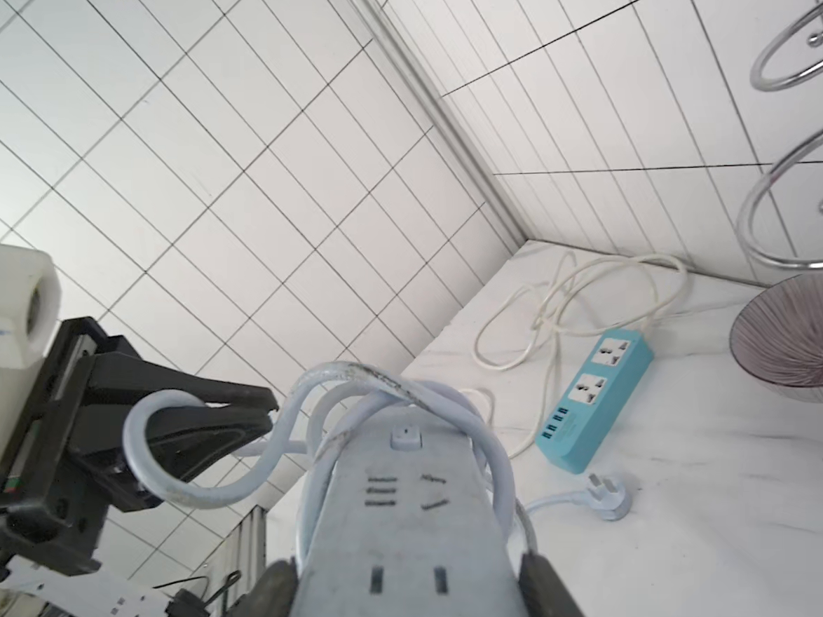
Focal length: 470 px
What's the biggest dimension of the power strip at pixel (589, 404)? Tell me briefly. About 7 in.
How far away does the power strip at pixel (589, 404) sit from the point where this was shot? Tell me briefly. 20 in, roughly.
